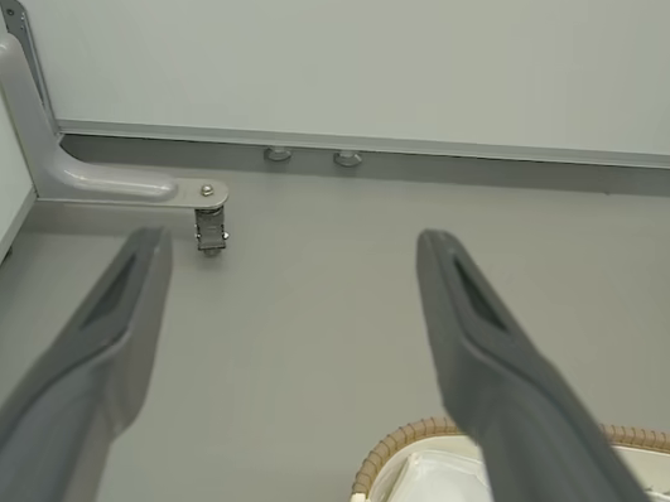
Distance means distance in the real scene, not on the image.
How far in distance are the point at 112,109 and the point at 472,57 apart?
1.381 feet

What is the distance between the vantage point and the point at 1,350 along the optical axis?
593 millimetres

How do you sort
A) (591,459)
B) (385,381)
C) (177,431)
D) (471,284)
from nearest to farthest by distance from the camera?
(591,459), (471,284), (177,431), (385,381)

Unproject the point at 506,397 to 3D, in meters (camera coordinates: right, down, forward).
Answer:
(0.021, 0.018, 0.078)

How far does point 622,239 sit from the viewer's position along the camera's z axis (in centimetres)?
79.0

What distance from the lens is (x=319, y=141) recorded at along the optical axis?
0.760 m

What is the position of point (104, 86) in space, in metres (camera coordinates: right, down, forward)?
(-0.269, -0.194, 0.694)

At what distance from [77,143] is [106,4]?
25.3 cm

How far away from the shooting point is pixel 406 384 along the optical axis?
2.012ft

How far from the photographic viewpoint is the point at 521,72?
0.699 metres

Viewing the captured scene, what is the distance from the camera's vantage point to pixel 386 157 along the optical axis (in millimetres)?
865

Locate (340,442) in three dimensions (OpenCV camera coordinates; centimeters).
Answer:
(0.5, 17.0, 56.6)

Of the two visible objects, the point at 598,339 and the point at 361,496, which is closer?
the point at 361,496

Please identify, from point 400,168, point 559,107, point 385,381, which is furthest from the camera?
point 400,168

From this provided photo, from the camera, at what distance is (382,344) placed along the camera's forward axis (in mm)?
642

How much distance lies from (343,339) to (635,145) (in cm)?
43.7

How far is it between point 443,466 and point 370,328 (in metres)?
0.241

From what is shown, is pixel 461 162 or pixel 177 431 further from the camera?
pixel 461 162

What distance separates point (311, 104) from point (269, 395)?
0.338m

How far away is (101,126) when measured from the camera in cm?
73.6

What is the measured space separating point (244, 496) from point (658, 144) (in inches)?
24.60

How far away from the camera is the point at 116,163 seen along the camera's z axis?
804 mm
